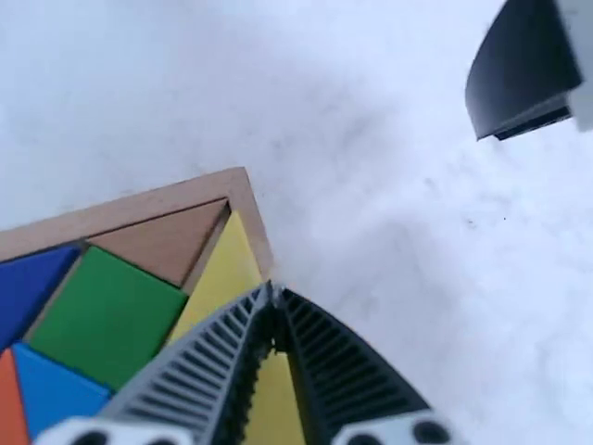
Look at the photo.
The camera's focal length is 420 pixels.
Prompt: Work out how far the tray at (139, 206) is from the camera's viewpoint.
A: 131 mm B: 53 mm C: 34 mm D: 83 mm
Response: A: 131 mm

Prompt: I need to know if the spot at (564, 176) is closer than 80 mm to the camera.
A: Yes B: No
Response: B: No

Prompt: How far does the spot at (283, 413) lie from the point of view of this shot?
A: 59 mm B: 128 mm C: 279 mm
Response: B: 128 mm

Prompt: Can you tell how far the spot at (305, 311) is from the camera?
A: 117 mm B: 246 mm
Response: A: 117 mm

